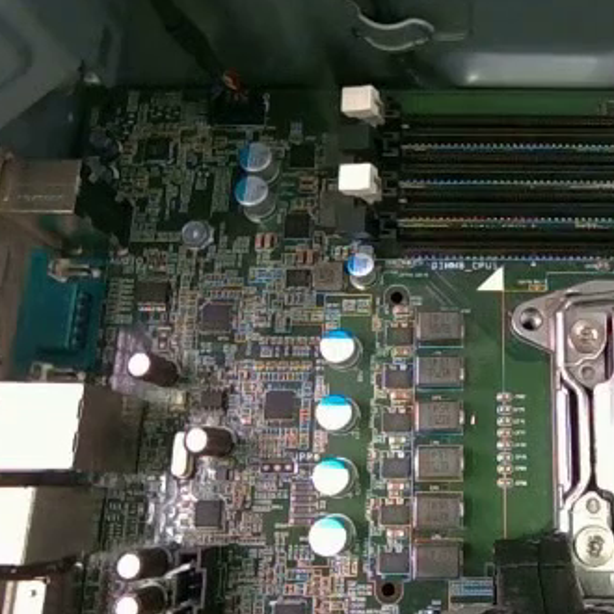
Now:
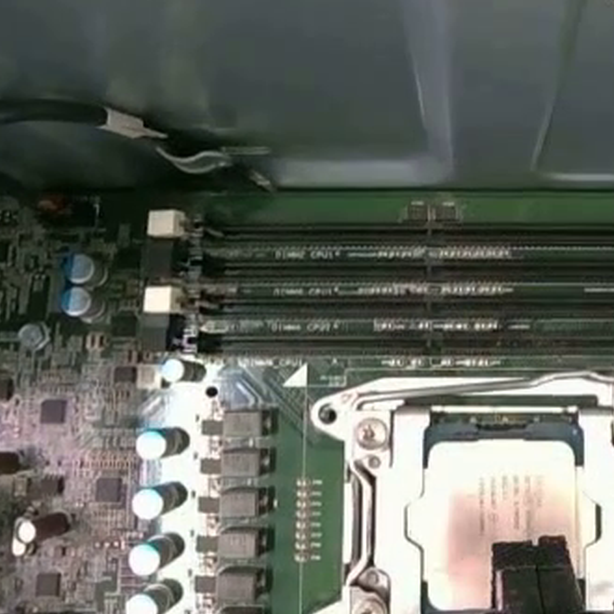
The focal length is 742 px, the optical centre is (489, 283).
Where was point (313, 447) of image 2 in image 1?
[513, 357]
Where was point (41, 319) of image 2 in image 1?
[205, 217]
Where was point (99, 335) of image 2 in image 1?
[269, 235]
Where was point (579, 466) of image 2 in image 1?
out of view
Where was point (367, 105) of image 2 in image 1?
out of view
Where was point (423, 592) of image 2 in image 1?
out of view
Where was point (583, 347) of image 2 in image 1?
out of view
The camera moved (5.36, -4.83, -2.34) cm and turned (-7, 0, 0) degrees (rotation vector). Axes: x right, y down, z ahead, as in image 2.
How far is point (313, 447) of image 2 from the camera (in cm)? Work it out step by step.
Match in image 1: (513, 357)
Lens distortion: small
Without the rotation = (513, 357) rotated by (7, 0, 0) degrees = (513, 266)
Parallax in x = 513 − 313 = 200 px
Pixels from centre = 513 − 489 = 24 px
Depth = (focal length × move right − pixels from centre × move ahead) ÷ parallax = (742 × 5.36 − 24 × (-2.34)) ÷ 200 = (3977.12 − (-56.16)) ÷ 200 = 4033.28 ÷ 200 = 20.2 cm
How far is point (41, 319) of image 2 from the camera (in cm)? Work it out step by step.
Match in image 1: (205, 217)
Lens distortion: small
Without the rotation = (205, 217) rotated by (7, 0, 0) degrees = (200, 124)
Parallax in y = 124 − 319 = -195 px
Pixels from centre = 124 − 283 = -159 px
Depth = (focal length × move down − pixels from centre × move ahead) ÷ parallax = (742 × (-4.83) − (-159) × (-2.34)) ÷ (-195) = (-3583.86 − 372.06) ÷ (-195) = -3955.92 ÷ (-195) = 20.3 cm
